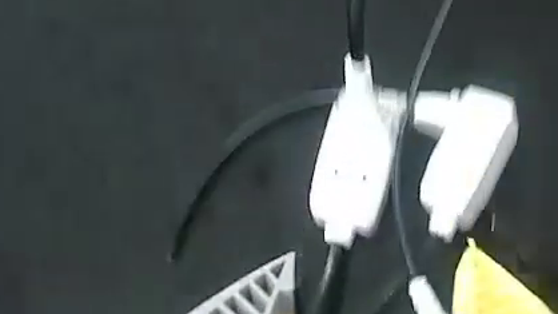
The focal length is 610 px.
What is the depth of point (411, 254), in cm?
25.2
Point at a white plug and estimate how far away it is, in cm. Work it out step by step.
Location: (474, 120)
Edges: (463, 92), (474, 222)
Span in the image = √((474 − 463)² + (222 − 92)²) = 130 px
Physical span ≈ 5.0 cm
Distance = focal length × physical span / span in the image = 610 × 5.0 / 130 = 23.5 cm
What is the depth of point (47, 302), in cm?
25.8
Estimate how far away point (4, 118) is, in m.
0.290
